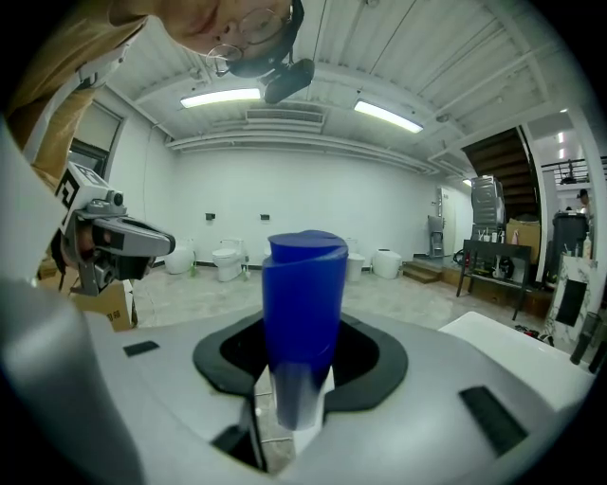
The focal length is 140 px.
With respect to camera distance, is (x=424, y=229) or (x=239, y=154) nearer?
(x=239, y=154)

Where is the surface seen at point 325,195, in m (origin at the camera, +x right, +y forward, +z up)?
(0.442, 2.703, 0.833)

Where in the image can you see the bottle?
(303, 313)

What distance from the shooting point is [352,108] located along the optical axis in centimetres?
171.6

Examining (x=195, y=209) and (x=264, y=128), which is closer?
(x=264, y=128)

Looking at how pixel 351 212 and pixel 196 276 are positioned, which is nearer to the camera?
pixel 196 276

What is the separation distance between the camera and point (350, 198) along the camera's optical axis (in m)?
2.73

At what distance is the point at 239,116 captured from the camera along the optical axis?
1.97 meters

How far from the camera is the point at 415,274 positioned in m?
2.27

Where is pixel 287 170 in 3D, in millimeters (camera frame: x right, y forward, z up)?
(-292, 2623, 1309)

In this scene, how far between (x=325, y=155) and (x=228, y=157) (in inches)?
78.27

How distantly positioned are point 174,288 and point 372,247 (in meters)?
3.51

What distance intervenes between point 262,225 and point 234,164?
4.553 ft

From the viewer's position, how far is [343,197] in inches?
107.30

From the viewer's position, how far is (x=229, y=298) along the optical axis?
1544 mm

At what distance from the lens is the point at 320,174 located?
104.92 inches

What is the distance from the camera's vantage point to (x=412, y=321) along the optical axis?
1.12 m

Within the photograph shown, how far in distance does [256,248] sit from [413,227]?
3.52 meters
